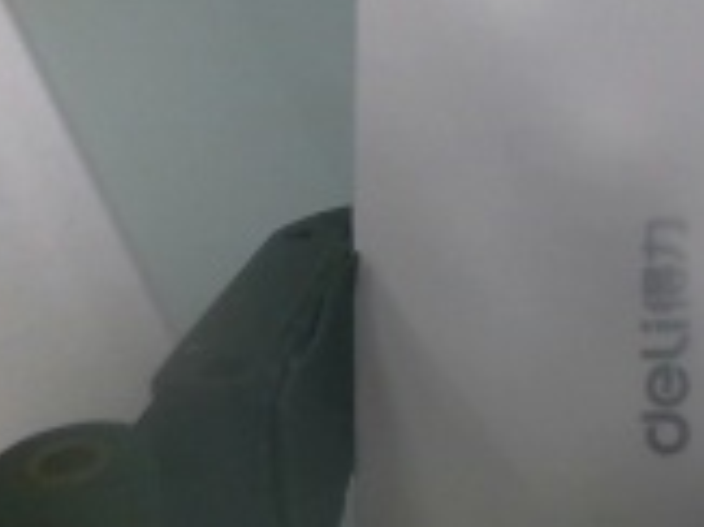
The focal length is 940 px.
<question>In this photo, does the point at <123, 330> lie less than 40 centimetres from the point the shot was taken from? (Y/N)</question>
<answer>Y.</answer>
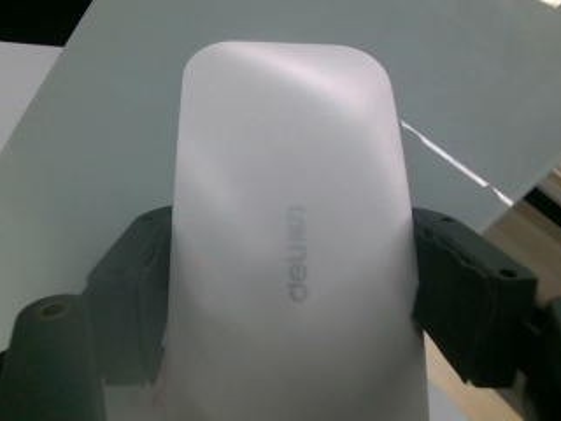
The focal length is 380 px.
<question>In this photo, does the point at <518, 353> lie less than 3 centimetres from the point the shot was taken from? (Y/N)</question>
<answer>N.</answer>
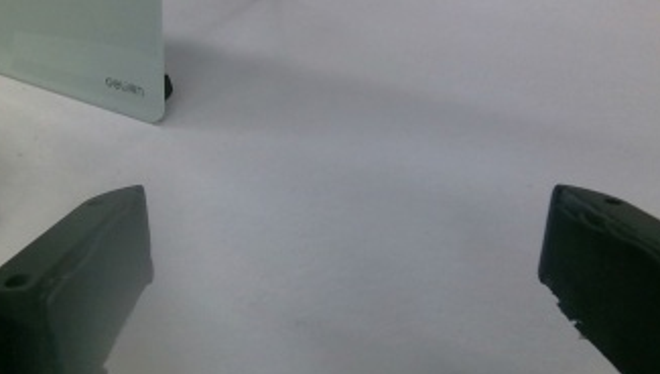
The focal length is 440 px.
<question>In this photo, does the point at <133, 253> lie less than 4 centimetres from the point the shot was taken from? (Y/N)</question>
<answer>N.</answer>
